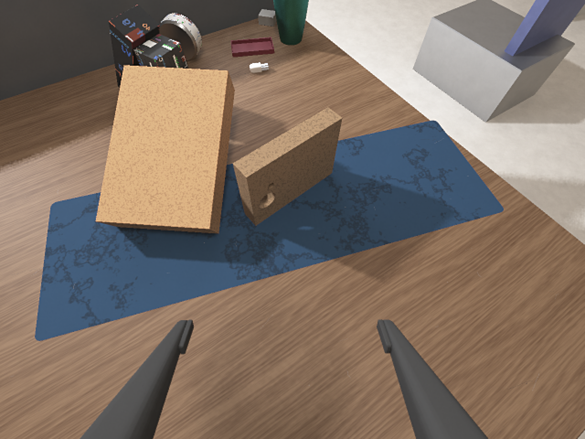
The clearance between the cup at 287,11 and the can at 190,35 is 7 inches.
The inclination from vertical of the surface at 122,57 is 0°.
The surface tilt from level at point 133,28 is 29°.
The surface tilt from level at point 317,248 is 0°.
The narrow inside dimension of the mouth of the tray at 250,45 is 2 inches.
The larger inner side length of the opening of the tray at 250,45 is 4 inches.
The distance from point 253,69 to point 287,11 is 5 inches.
